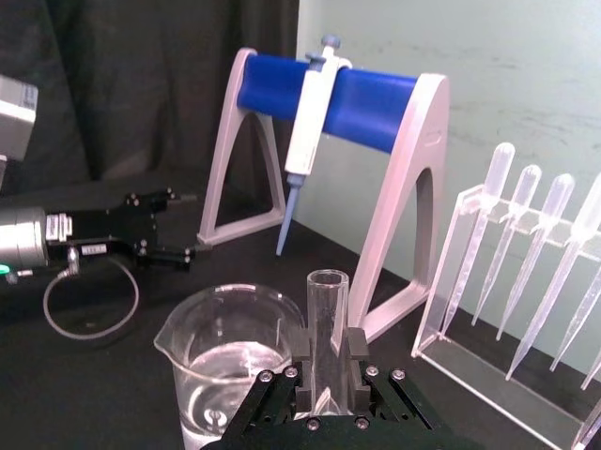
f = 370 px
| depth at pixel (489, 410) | 34.5 cm |
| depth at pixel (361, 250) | 97.9 cm |
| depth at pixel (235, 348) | 29.4 cm |
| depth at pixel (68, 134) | 67.5 cm |
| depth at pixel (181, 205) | 68.0 cm |
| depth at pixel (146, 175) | 78.6 cm |
